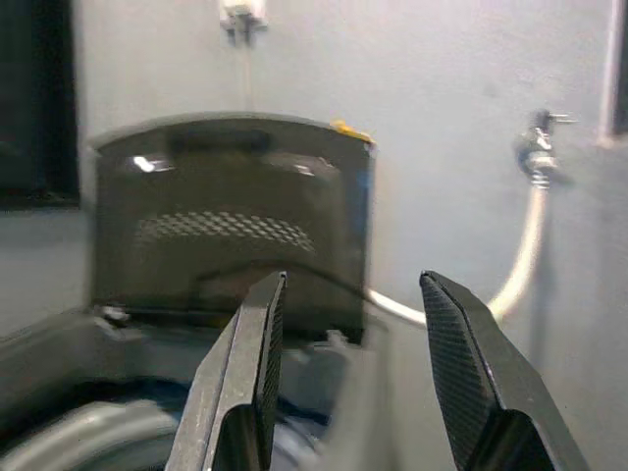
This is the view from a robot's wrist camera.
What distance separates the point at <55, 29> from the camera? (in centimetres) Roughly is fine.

81 cm

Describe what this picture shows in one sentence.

A gripper's two dark fingers point toward an open top-loading washing machine beside a pale wall, where a light-coloured hose hangs from a tap.

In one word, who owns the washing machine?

Unknown

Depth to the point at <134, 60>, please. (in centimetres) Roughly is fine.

83 cm

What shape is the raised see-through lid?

Roughly rectangular with rounded corners

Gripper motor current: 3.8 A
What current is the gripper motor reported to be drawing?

3.8 A

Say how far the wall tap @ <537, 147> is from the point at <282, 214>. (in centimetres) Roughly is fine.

43 cm

